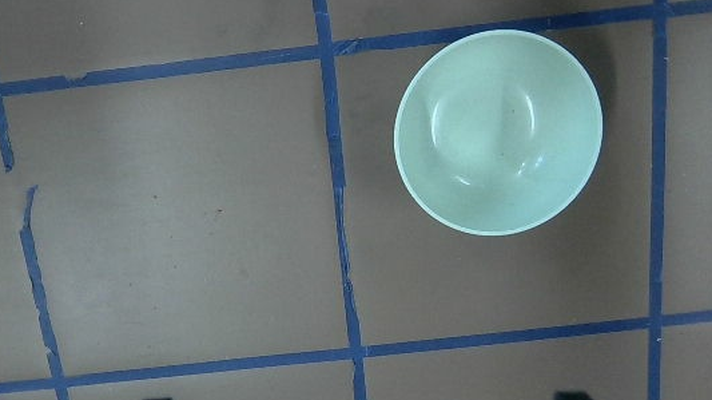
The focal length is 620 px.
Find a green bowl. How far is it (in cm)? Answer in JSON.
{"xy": [500, 117], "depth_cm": 45.2}
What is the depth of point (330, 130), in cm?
46.0
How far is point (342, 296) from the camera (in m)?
0.491
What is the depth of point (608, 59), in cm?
44.6
